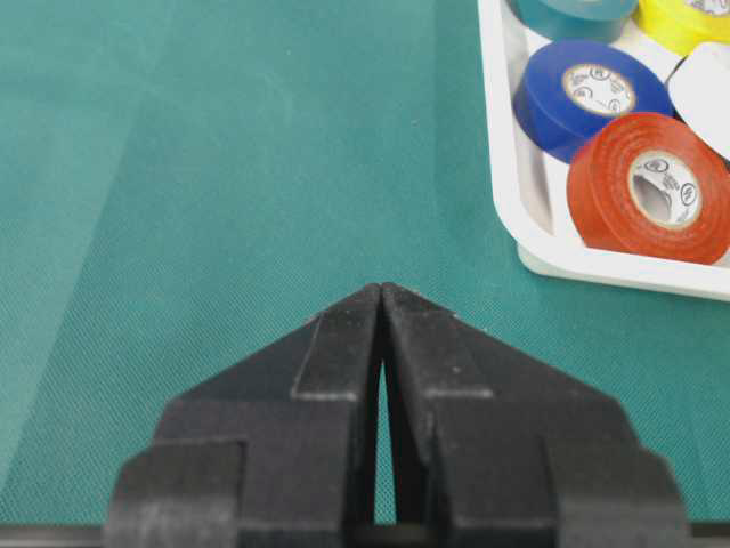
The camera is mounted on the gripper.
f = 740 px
The real-world distance between pixel <462, 65> and pixel <464, 255> is approximately 0.121 m.
The depth of pixel <219, 66> is 0.357 m.
The distance from the camera to pixel <31, 361> is 0.260 m.
In this image, the depth of pixel <236, 21> is roughly 0.377 m.
In the comparison between pixel <462, 65> and pixel <464, 255>, the closer to the camera is pixel <464, 255>.
The camera's distance to pixel <70, 216> comes out to 0.297 m.
